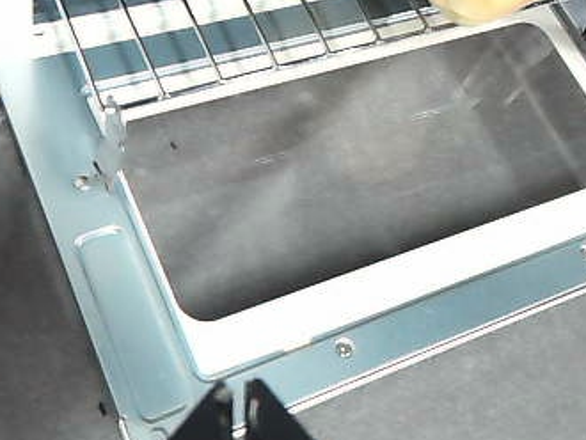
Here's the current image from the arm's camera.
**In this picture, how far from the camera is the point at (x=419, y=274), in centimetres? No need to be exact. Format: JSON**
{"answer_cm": 32}

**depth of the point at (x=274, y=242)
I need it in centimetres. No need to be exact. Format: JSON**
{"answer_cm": 35}

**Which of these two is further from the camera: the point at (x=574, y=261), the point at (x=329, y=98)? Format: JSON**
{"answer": "point at (x=329, y=98)"}

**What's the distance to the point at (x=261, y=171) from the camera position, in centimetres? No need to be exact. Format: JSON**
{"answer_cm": 37}

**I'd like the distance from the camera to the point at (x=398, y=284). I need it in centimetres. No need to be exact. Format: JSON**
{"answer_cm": 32}

